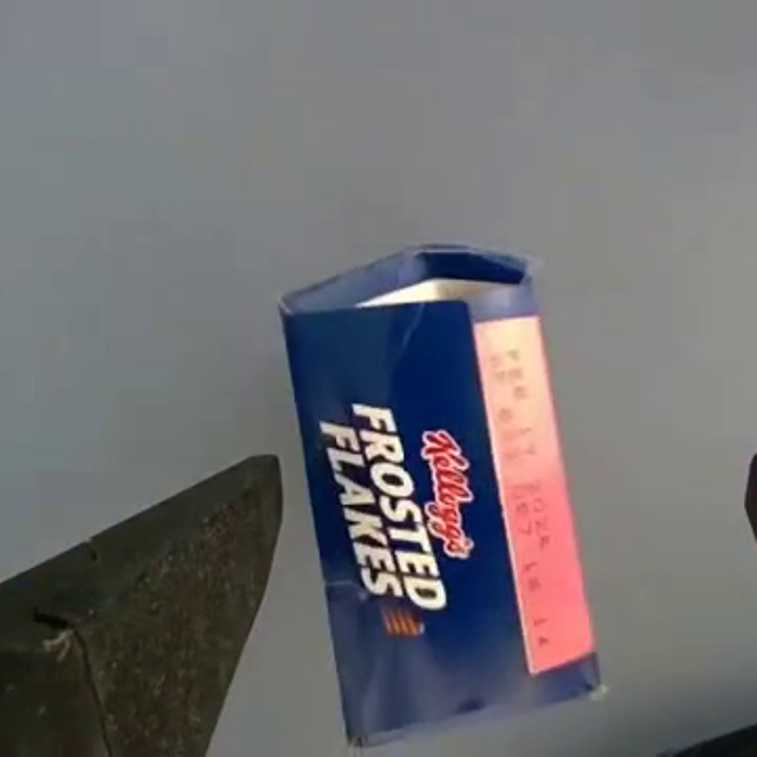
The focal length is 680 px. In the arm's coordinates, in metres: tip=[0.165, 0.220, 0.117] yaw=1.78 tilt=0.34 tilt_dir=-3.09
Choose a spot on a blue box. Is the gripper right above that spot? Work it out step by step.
Blue box: pixel (413, 333)
Going straight down, the gripper lands at: (532, 488)
Gap right in the image: about -0.018 m
Gap up in the image: about 0.024 m
Image right, in the arm's axes = (cos(yaw), sin(yaw)) = (cos(1.78), sin(1.78)) = (-0.208, 0.978)
Image up, in the arm's axes = (-sin(yaw), cos(yaw)) = (-0.978, -0.208)
Move = gap right * image right + gap up * image up = -0.018 * (-0.208, 0.978) + 0.024 * (-0.978, -0.208) = (-0.020, -0.023) m
Target = tip + move = (0.165, 0.220) + (-0.020, -0.023) = (0.145, 0.197) m
Length of the move = sqrt((-0.020)^2 + (-0.023)^2) = 0.030 m
Lined up (within 0.02 m)? 0.030 >= 0.02, so no
